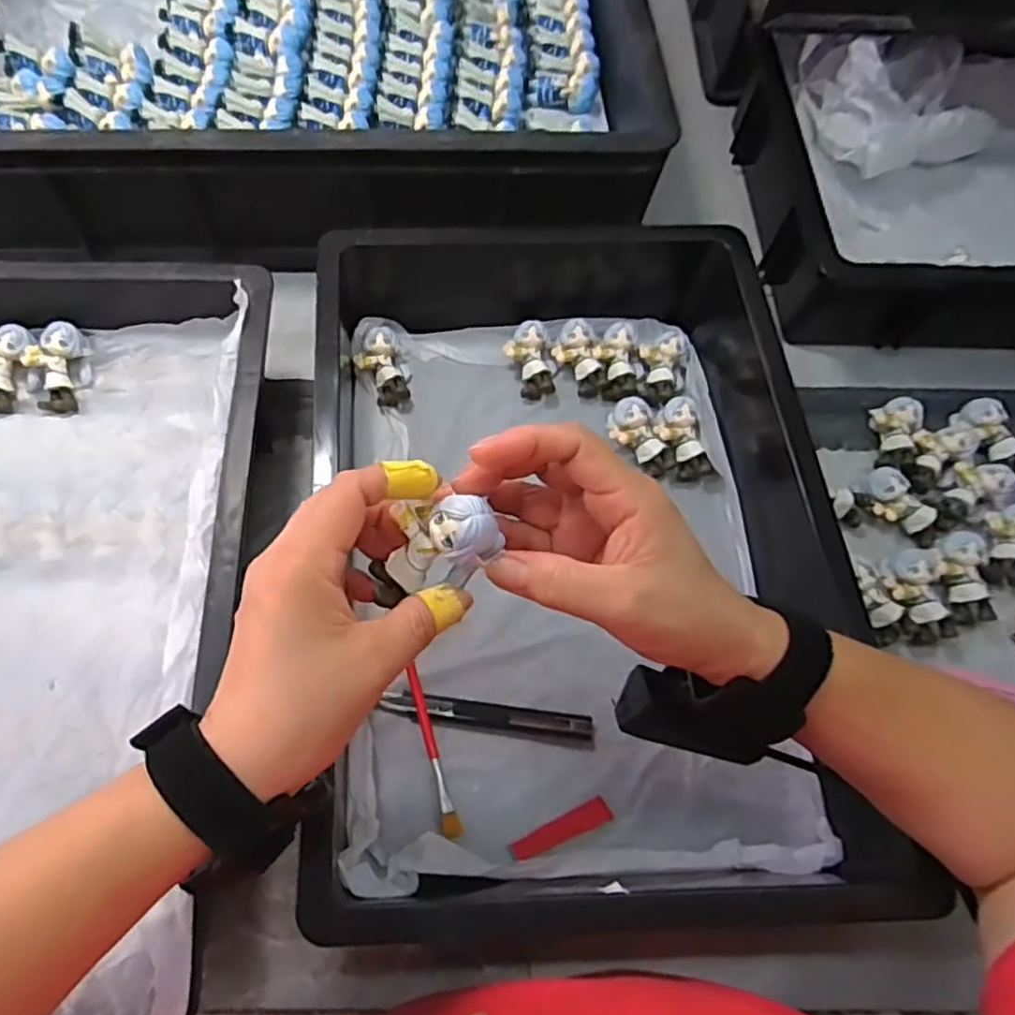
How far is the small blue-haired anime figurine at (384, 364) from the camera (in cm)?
53.5
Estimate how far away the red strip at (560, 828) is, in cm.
40.3
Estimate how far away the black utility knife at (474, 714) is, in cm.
43.0
